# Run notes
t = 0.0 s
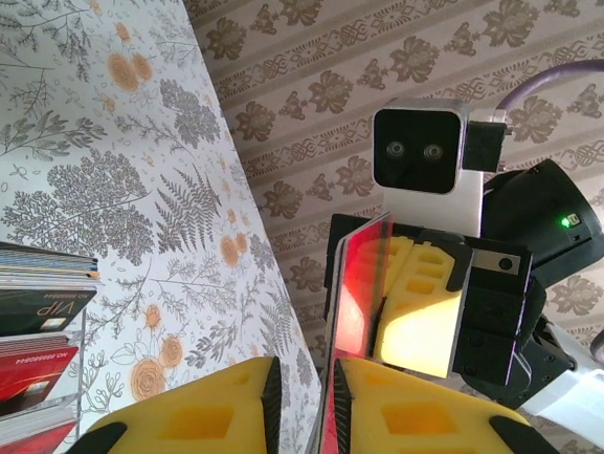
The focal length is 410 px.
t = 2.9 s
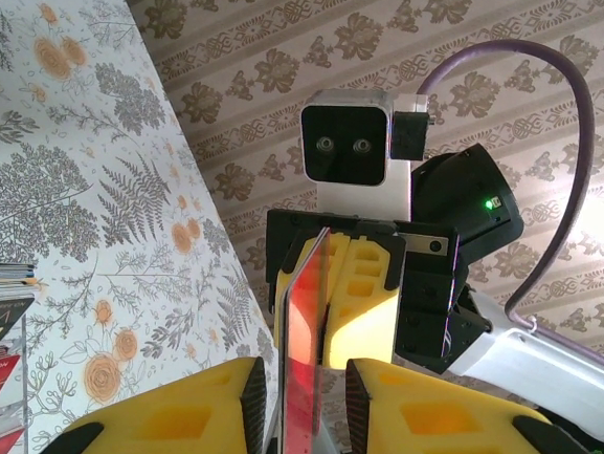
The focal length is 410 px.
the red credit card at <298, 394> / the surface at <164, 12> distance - 67.9 centimeters
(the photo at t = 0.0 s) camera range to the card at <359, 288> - 11.0 centimeters
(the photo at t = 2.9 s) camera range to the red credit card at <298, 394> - 12.8 centimeters
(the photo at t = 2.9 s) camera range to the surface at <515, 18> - 57.6 centimeters
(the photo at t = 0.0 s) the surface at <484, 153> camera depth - 19.2 centimeters
